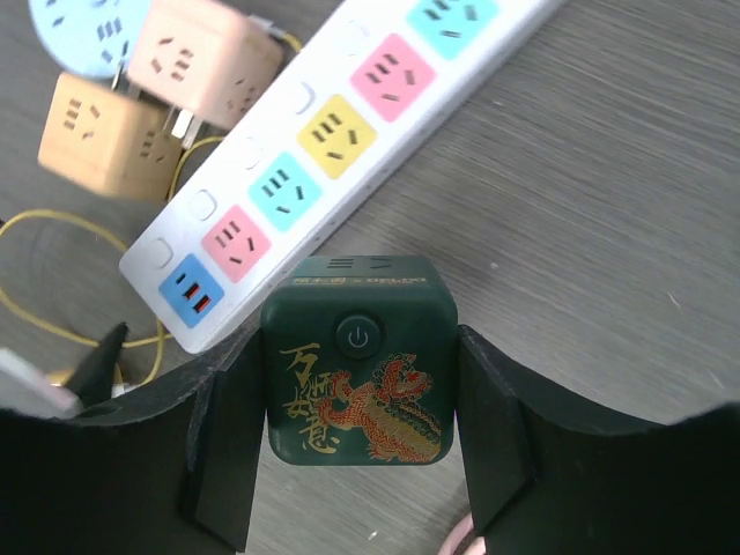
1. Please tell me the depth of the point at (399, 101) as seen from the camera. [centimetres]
23.2 centimetres
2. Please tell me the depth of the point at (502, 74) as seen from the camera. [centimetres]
24.9 centimetres
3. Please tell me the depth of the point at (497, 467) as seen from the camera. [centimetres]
8.7 centimetres
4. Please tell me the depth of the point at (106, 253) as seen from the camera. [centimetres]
32.6 centimetres
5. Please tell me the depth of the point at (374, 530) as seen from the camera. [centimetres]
29.7 centimetres
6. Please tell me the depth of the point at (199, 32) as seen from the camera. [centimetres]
23.0 centimetres
